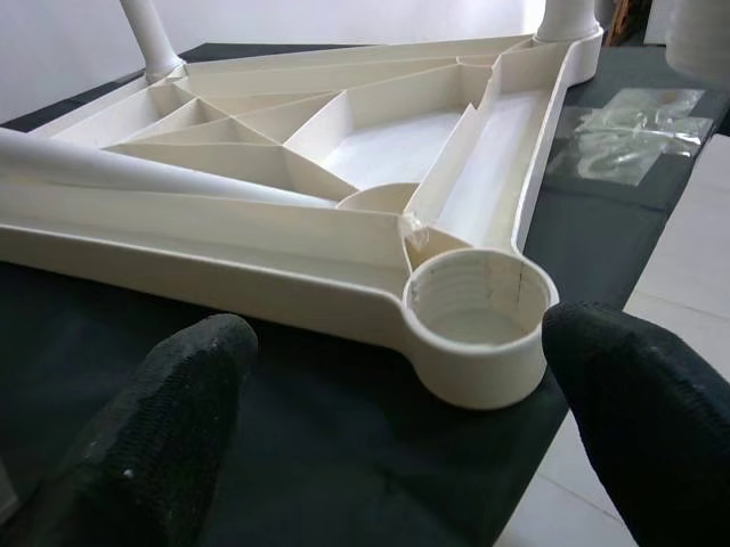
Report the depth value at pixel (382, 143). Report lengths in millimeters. Depth: 326 mm.
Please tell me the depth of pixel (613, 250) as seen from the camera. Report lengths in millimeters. Approximately 223 mm.
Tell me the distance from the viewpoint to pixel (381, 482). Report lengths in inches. It's 5.5 in away.
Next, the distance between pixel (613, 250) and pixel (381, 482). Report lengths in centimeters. I'd say 15.9 cm.
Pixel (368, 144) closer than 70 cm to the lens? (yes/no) Yes.
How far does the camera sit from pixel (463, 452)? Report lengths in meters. Its depth is about 0.142 m.
